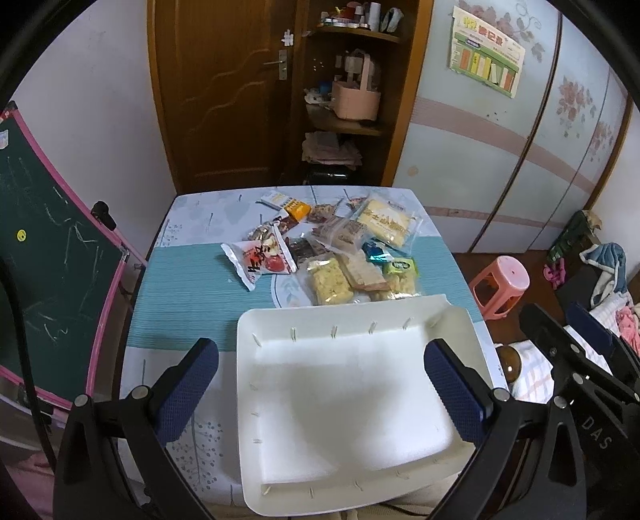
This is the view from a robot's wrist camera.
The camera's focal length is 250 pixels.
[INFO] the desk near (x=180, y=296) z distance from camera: 396 millimeters
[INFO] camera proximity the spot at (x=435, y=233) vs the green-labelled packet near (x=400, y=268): The green-labelled packet near (x=400, y=268)
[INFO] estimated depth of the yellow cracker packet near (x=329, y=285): 401 millimeters
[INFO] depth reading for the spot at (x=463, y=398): 70 millimeters
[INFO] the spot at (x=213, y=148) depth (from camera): 1375 millimeters
